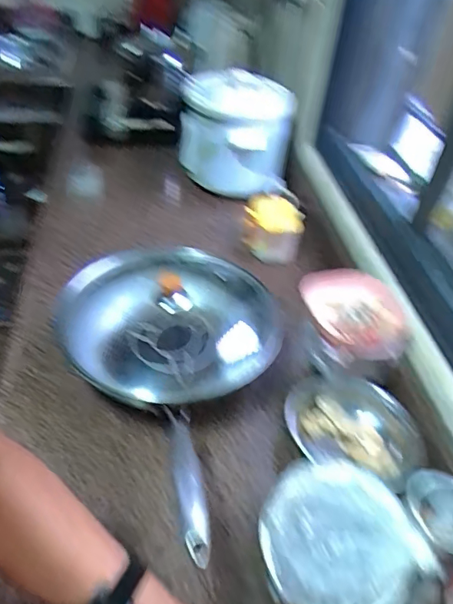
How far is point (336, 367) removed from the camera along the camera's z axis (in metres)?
0.736

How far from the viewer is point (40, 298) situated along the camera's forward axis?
885 mm

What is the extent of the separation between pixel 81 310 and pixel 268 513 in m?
0.448

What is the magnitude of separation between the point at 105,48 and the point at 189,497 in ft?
6.402

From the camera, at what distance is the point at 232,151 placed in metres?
1.070

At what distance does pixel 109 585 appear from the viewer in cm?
39.8

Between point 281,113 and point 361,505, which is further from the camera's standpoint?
point 281,113

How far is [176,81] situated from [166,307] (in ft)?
2.496

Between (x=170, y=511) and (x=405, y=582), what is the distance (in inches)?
11.16

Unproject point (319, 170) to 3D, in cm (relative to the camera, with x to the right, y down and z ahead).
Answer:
(18.7, -26.6, 97.7)

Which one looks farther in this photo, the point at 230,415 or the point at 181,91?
the point at 181,91

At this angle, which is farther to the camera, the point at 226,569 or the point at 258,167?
the point at 258,167

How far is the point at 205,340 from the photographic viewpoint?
81.4cm

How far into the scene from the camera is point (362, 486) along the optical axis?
0.564 meters

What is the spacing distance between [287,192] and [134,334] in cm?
53.1

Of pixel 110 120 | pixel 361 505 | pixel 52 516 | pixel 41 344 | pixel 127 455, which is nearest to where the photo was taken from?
pixel 52 516

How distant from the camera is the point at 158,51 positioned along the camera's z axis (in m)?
1.314

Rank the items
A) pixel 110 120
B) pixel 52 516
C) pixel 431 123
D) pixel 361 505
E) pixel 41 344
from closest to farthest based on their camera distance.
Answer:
pixel 52 516, pixel 361 505, pixel 41 344, pixel 431 123, pixel 110 120

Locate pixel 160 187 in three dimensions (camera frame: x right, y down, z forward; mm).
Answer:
(-188, -329, 1385)

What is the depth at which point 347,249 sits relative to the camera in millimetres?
1011

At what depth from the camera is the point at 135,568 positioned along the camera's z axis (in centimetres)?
41.9

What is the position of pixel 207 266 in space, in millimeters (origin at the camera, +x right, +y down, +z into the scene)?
(-33, -63, 854)

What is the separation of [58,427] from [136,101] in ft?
3.319
